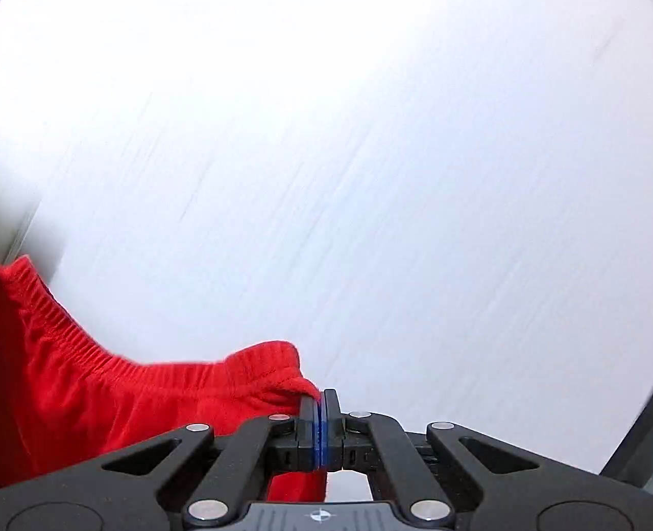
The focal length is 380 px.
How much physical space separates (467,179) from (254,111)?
1.205ft

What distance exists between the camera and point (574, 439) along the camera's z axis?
520 mm

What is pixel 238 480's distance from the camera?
0.209 feet

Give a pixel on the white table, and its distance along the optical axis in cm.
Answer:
[393,179], 57.5 cm

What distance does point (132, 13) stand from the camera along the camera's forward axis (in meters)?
0.69

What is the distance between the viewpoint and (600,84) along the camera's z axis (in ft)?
1.69

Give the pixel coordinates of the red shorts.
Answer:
(62, 384)

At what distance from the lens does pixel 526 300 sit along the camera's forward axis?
0.54 metres

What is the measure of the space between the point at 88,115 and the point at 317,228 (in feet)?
1.96

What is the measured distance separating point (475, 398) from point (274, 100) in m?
0.59

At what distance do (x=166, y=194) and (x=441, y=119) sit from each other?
1.593ft

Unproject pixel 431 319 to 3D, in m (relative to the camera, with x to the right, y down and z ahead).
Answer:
(0.158, 0.080, 0.562)

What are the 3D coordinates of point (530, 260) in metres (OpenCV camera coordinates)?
(0.315, -0.014, 0.538)

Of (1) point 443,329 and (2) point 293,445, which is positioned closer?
(2) point 293,445

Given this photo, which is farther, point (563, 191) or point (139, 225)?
point (139, 225)

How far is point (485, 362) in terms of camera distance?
54.7cm

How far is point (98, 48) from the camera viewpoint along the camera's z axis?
700 millimetres

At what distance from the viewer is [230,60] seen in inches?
24.91
